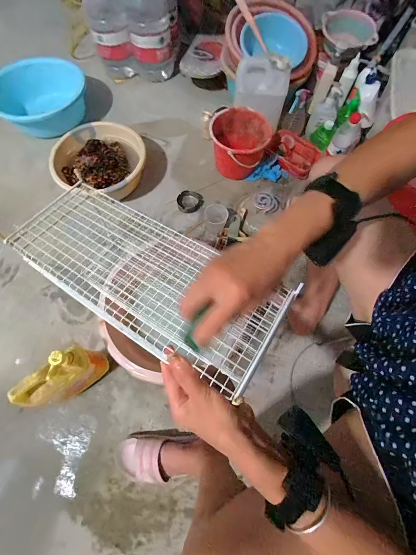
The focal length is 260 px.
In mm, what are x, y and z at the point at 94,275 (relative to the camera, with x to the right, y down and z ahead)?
(-149, -3, 341)

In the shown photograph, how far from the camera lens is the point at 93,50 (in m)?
1.156

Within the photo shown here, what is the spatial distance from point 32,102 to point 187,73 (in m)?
0.642

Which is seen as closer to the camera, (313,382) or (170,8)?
(313,382)

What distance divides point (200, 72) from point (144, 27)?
260 mm

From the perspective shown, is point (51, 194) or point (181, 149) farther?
point (181, 149)

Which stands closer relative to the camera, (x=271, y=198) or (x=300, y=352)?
(x=300, y=352)

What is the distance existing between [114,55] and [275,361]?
137.7cm

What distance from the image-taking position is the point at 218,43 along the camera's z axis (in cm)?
114.2

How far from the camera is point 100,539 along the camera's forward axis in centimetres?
60.8

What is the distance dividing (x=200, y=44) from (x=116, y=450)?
5.078 ft

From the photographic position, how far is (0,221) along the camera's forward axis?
2.809ft

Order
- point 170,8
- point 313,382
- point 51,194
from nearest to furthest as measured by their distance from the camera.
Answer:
point 313,382 → point 51,194 → point 170,8

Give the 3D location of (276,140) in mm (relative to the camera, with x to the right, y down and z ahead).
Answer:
(265, -534, 1012)

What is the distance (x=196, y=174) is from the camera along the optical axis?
104.0 centimetres

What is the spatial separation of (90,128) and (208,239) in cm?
59.6

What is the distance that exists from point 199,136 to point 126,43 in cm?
49.3

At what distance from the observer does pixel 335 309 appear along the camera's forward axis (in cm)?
84.7

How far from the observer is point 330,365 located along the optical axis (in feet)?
2.441

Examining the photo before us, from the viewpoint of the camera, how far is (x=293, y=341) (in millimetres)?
766

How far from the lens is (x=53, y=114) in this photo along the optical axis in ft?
3.434

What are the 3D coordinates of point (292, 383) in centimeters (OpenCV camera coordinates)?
(23.9, 30.0, 73.6)

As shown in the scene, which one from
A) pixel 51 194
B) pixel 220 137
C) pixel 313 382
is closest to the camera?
pixel 313 382
